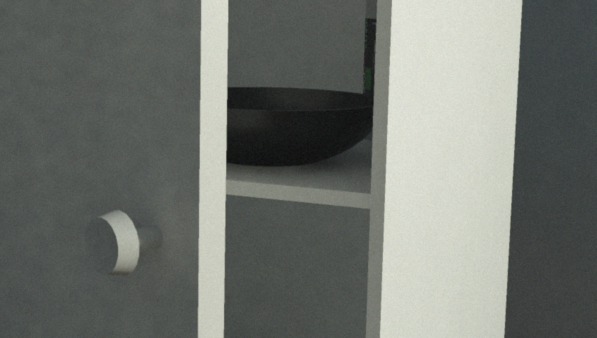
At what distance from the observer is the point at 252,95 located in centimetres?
75.9

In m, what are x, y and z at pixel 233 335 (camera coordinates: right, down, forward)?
(-0.055, 0.140, 0.981)

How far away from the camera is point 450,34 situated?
2.217 feet

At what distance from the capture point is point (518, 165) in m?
1.87

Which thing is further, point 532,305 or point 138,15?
point 532,305

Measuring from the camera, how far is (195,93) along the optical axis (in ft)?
1.54

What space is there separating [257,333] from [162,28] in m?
0.53

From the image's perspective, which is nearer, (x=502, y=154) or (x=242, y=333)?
(x=502, y=154)

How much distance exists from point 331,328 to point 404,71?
15.34 inches

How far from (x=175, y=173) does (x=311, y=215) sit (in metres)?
0.46

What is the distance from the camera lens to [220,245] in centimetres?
48.6

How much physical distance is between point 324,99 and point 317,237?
213mm

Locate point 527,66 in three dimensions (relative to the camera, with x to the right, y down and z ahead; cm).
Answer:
(36.0, -16.1, 183.0)

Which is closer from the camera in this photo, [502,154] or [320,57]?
[502,154]

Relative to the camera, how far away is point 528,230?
6.038 feet

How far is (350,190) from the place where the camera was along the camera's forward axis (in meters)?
0.60

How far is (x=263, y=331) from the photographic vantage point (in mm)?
969

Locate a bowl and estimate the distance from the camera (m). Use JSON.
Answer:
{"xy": [293, 128], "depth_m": 0.631}
